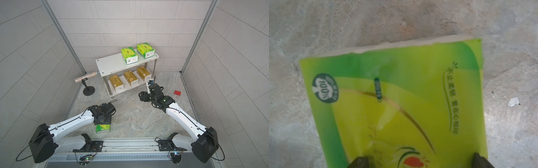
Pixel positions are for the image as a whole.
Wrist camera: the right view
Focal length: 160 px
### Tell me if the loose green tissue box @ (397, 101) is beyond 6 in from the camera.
no

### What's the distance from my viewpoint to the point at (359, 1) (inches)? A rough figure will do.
roughly 5 in

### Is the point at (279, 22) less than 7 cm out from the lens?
no

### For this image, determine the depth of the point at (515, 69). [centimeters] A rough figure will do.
roughly 12 cm

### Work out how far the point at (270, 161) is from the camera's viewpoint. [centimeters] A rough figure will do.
roughly 22 cm

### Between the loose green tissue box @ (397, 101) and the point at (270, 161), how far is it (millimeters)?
roughly 227 mm

